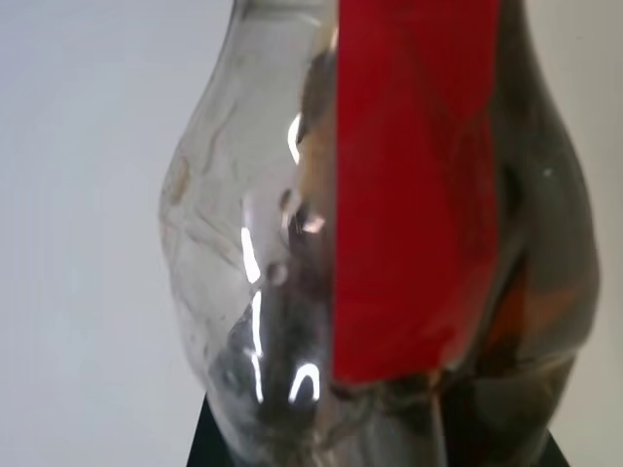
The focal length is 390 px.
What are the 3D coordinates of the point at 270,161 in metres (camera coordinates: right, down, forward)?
(-0.016, -0.030, 0.153)

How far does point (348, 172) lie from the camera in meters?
0.136

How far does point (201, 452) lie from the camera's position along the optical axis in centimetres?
9.3

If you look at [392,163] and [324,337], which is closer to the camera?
[324,337]

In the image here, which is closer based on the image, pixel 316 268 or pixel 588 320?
pixel 316 268

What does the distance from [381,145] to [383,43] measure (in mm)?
41

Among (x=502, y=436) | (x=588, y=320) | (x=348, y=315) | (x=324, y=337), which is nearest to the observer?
(x=502, y=436)

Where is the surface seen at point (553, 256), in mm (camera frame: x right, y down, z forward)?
(106, 9, 166)

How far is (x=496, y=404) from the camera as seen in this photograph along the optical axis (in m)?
0.068

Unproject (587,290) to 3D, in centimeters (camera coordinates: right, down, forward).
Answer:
(11.9, 2.4, 16.4)

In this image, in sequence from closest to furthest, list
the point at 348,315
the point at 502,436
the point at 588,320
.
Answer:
the point at 502,436 < the point at 348,315 < the point at 588,320

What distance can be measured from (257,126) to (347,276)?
7.4 centimetres

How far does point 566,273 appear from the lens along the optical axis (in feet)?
0.536

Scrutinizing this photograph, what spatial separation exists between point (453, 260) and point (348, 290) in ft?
0.142

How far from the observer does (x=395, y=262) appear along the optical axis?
0.132m

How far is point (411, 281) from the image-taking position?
0.133 m

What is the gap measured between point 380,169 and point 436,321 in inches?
2.26

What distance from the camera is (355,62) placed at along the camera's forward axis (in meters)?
0.144

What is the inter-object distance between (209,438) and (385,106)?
120 millimetres

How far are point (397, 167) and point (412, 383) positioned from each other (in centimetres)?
9.1

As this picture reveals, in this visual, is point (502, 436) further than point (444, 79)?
No

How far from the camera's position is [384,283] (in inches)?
5.12

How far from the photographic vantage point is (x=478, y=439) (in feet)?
0.203
